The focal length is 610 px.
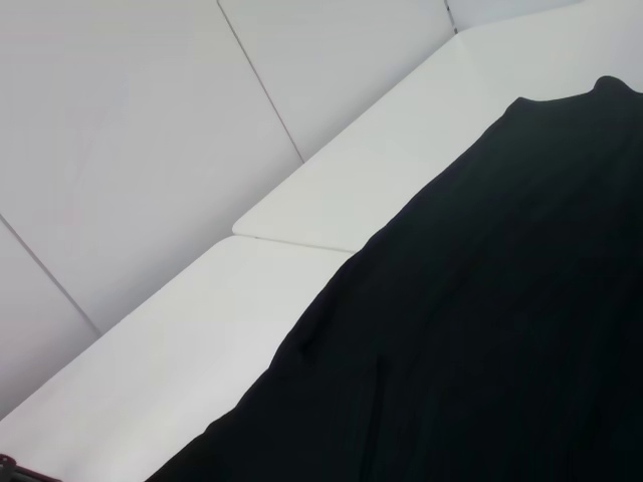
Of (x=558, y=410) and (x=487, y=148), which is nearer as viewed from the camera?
(x=558, y=410)

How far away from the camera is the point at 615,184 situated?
0.52m

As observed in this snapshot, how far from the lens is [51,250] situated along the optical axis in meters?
0.77

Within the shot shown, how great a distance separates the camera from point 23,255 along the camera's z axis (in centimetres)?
74.8

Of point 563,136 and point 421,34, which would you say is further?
point 421,34

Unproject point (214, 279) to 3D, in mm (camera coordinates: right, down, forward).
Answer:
(-137, 45, 737)

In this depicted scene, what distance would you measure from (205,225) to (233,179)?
0.262 feet

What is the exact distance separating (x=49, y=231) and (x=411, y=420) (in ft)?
1.81

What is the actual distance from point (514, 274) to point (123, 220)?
1.756 feet

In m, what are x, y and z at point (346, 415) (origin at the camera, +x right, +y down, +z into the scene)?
(0.013, 0.124, 0.436)

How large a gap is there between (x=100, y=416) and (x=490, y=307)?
39.0 cm

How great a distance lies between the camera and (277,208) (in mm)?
832

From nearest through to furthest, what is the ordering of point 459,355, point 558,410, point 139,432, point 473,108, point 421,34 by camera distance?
point 558,410, point 459,355, point 139,432, point 473,108, point 421,34

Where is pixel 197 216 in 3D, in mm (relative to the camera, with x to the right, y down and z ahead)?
(-186, -37, 870)

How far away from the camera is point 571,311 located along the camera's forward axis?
1.379 ft

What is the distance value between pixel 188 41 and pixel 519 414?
0.66 m

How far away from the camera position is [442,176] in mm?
676

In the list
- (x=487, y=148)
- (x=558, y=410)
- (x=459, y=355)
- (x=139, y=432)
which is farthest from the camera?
(x=487, y=148)

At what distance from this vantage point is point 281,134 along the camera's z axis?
93.2 cm

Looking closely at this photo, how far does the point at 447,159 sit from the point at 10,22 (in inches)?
20.61

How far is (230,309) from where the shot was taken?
2.148ft

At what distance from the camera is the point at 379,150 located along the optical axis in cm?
83.0

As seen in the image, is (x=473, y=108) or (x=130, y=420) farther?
(x=473, y=108)
